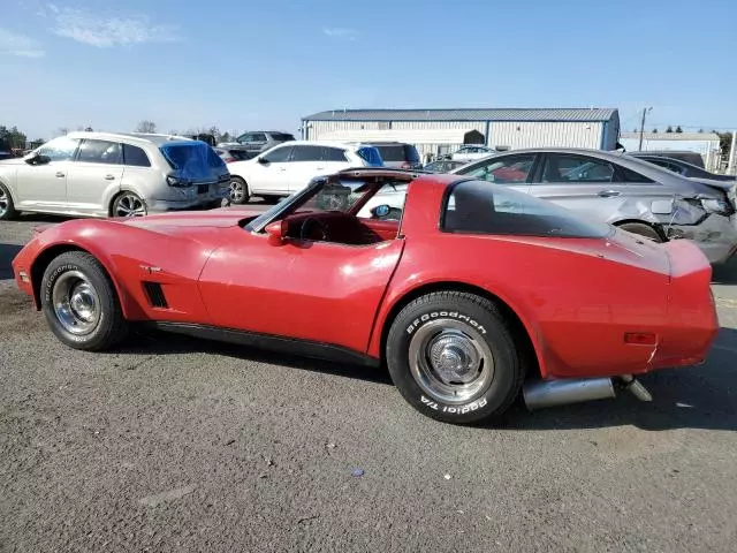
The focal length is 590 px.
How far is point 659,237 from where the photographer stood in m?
6.18

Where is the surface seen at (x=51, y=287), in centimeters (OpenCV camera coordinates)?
(-217, 7, 402)

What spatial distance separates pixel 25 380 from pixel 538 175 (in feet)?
17.8

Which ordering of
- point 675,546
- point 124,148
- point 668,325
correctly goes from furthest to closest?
point 124,148
point 668,325
point 675,546

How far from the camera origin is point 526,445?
293cm

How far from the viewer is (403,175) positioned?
353cm

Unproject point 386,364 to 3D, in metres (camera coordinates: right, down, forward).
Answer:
(0.11, 0.53, 3.53)

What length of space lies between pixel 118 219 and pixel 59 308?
724 millimetres

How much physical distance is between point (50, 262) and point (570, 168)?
17.3 feet

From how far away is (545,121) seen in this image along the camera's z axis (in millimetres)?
49031

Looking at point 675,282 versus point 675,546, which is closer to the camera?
point 675,546

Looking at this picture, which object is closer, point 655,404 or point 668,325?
point 668,325

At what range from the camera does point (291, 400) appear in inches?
133

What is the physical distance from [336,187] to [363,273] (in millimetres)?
939

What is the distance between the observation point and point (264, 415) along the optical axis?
125 inches

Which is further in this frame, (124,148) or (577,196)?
(124,148)

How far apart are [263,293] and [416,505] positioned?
1.53 m

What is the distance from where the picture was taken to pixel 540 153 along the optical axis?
22.2ft

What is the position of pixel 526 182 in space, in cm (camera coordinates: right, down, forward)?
(183, -109, 681)

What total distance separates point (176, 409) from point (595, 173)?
17.1ft

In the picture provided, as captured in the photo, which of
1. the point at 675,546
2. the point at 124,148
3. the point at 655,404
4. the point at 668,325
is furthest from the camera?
the point at 124,148

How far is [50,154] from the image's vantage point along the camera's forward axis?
9.51 meters

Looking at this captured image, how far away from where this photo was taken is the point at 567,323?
2.82 metres
